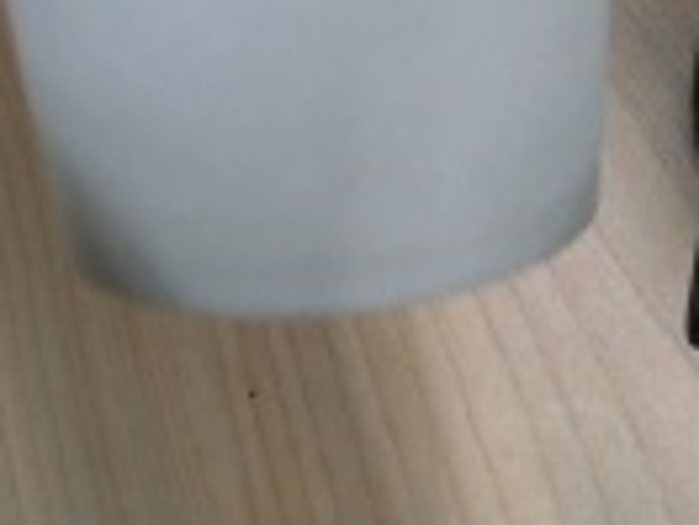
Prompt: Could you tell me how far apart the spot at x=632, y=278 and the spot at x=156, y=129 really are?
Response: Roughly 13.4 centimetres

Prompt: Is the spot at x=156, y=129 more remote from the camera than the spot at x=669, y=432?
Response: No

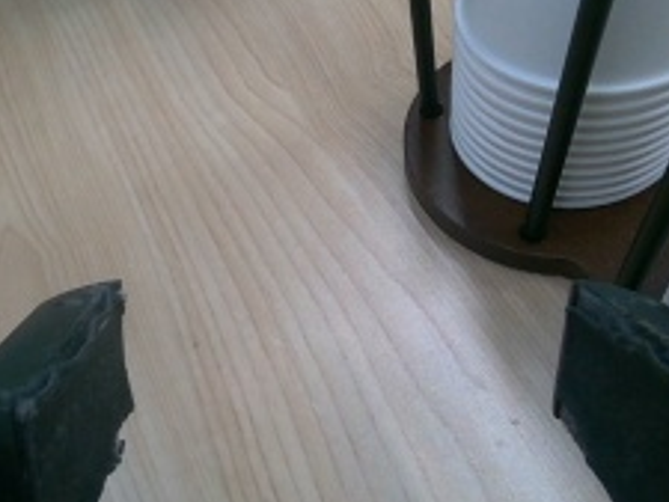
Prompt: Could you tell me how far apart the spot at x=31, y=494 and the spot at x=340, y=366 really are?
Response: Roughly 14.5 centimetres

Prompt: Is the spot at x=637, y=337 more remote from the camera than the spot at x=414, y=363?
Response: No

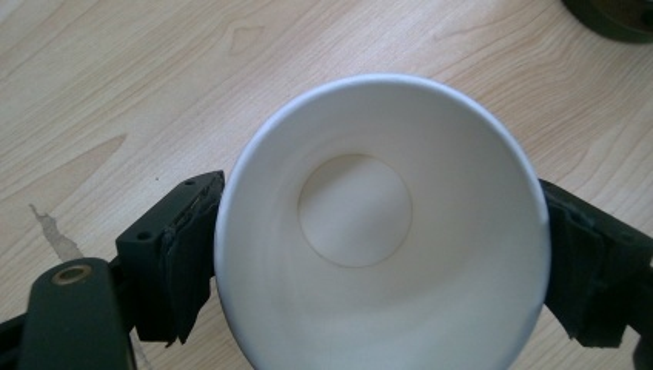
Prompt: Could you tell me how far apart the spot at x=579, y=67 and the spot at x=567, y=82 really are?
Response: Roughly 1.1 centimetres

